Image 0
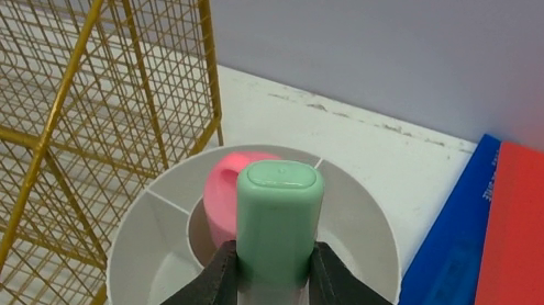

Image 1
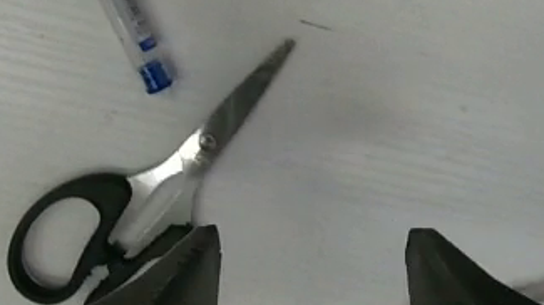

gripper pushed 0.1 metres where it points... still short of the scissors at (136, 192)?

nope

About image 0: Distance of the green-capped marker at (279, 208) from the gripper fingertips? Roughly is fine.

0.04 metres

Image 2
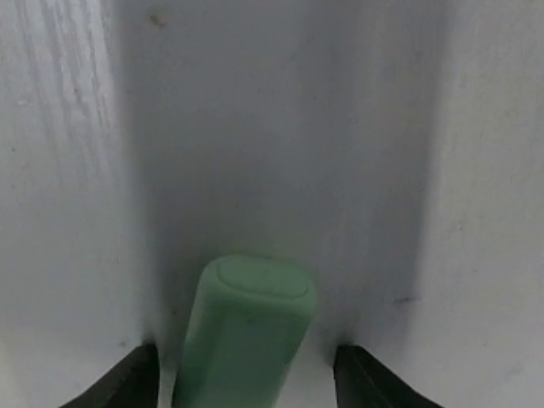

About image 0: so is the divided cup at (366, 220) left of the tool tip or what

nope

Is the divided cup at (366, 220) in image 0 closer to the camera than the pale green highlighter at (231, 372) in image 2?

nope

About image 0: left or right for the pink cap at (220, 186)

left

